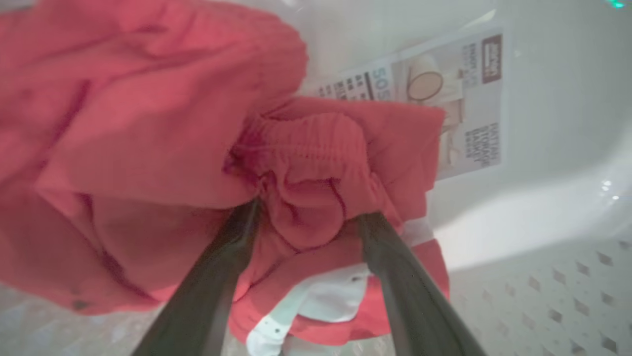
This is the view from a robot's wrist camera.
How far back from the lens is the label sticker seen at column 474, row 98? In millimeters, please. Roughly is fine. About 109mm.
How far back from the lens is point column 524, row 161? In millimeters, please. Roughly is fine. About 119mm.
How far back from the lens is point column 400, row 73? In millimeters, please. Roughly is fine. About 106mm.
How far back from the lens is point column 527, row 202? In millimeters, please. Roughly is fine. About 130mm.
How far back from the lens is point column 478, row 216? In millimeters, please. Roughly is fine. About 137mm.
